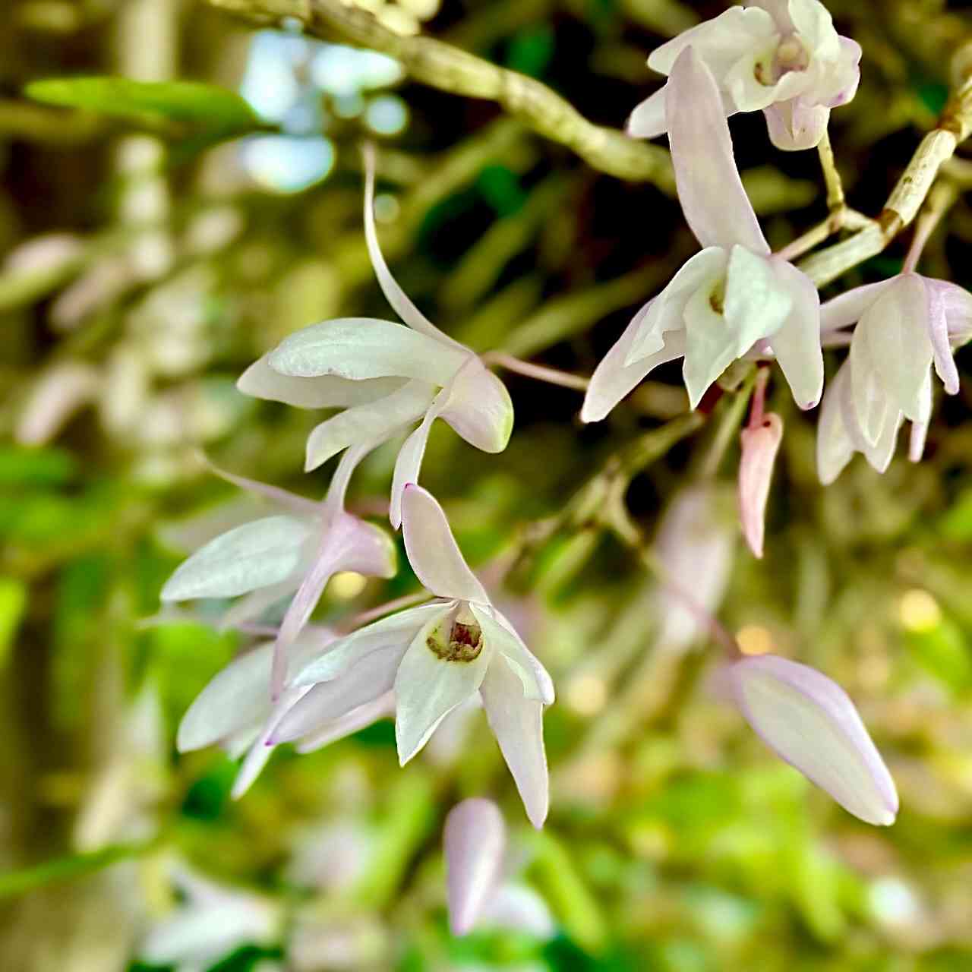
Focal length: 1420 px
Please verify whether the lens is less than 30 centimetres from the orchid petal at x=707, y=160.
yes
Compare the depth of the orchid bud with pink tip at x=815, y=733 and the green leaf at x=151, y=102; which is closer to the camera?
orchid bud with pink tip
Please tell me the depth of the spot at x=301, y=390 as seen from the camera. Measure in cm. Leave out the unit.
16.0
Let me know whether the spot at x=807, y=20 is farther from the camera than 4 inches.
yes
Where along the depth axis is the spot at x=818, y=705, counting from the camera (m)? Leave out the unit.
0.159
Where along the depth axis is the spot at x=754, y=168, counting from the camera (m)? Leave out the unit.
0.240
